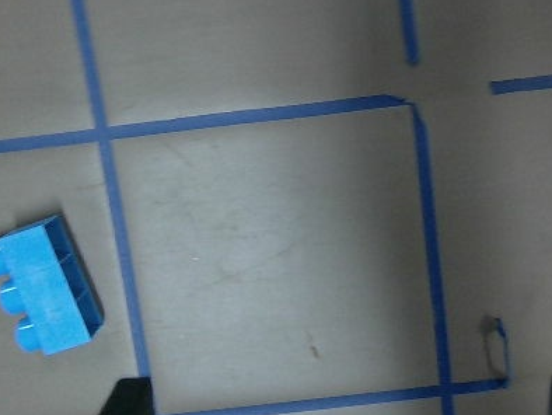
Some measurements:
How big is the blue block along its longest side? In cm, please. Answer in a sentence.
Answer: Measured along its longest side, the blue block is about 9.6 centimetres.
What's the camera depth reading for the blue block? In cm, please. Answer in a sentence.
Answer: Measured from the camera, the blue block is 48.0 centimetres away.
